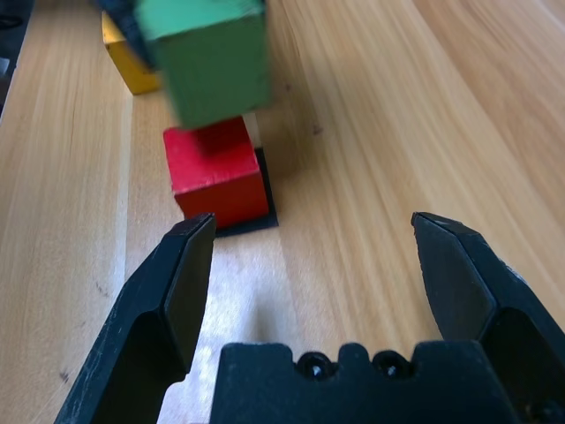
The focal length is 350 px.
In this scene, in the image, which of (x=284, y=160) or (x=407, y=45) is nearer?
(x=284, y=160)

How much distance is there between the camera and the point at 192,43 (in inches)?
4.51

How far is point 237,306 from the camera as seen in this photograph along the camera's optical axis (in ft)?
0.53

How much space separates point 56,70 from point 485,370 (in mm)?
308

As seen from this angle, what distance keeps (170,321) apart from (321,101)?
0.591ft

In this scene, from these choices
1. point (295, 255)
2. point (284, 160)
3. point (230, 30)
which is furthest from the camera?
point (284, 160)

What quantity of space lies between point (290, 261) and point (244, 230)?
0.097 feet

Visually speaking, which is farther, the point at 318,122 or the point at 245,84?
the point at 318,122

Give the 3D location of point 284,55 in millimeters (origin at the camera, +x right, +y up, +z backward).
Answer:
(5, 113, -249)

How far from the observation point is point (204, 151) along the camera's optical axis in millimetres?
160

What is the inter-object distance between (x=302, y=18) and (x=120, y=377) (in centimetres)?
27.8

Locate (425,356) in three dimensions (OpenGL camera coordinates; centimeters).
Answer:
(2.6, -2.5, -6.0)

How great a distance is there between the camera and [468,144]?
0.654 ft

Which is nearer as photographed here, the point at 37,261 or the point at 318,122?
the point at 37,261

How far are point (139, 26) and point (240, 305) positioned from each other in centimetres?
12.0

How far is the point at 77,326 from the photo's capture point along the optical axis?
0.16 metres

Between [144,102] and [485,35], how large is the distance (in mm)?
245

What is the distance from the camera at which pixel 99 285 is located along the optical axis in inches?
6.65

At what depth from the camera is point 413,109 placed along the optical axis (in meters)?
0.22

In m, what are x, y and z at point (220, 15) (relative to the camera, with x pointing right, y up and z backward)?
(-0.019, 0.066, -0.116)

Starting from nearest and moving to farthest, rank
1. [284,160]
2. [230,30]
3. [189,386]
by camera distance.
[230,30] → [189,386] → [284,160]

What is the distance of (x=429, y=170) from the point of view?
0.629 ft

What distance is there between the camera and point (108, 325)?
7.6 centimetres
